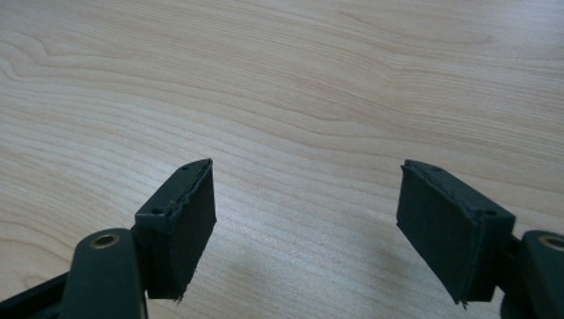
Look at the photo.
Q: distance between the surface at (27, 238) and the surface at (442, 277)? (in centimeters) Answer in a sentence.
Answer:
That's roughly 17.3 centimetres.
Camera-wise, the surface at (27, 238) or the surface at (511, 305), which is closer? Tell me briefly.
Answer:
The surface at (511, 305), by the look of it.
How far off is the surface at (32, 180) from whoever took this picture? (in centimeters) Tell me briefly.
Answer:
Close to 15.3 centimetres.
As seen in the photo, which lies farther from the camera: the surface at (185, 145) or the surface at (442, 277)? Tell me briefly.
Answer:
The surface at (185, 145).
